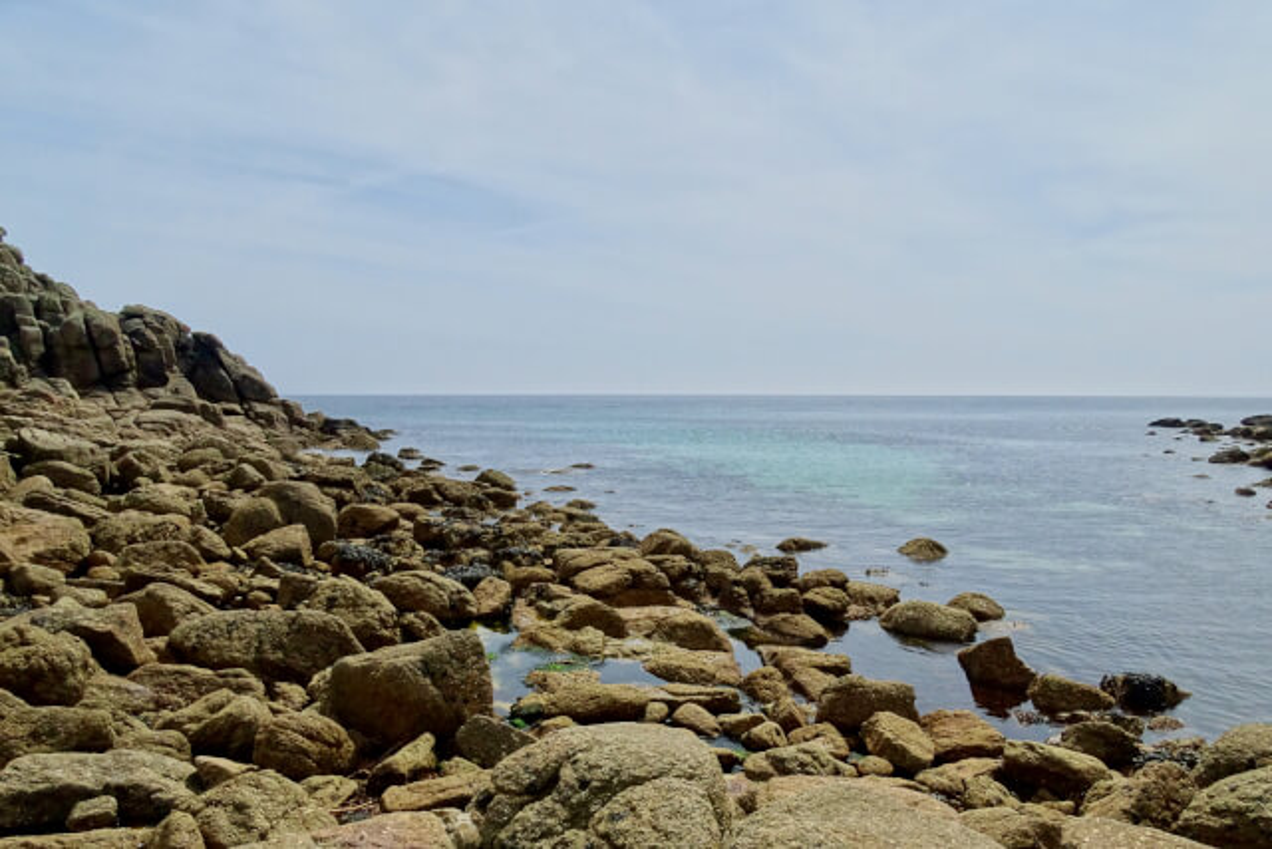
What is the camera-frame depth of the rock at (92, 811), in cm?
585.9
